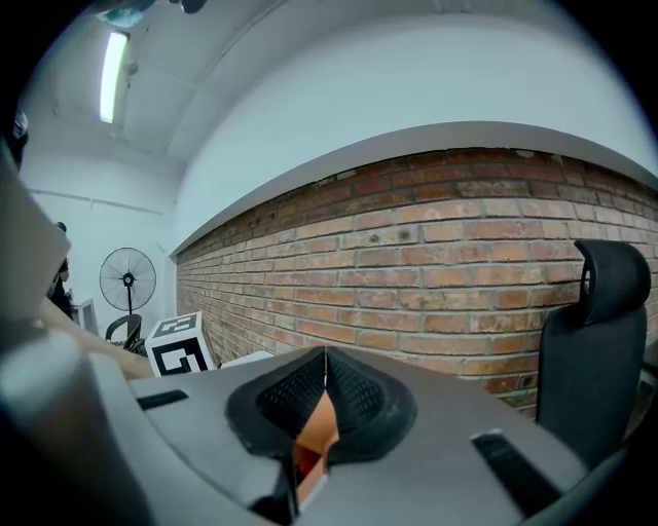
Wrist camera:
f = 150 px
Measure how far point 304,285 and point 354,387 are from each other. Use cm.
47.3 centimeters
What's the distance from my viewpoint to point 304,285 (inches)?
21.1 inches
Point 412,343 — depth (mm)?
351 millimeters
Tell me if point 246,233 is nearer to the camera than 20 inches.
no
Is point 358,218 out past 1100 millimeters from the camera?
no
